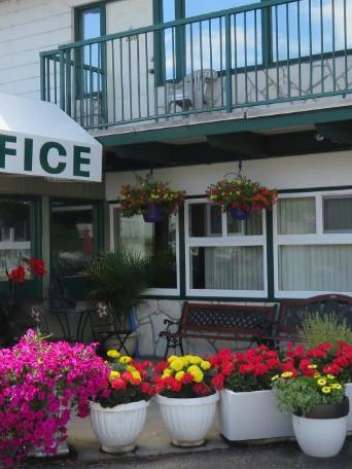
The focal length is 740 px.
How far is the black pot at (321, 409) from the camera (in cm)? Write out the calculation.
Edges: (294, 414), (349, 399)
Real span: about 41.1 cm
Span in pixels = sqrt((349 - 294)^2 + (414 - 399)^2) = 57 px
Distance = focal length * real span / span in pixels = 740 * 41.1 / 57 = 533.6 cm
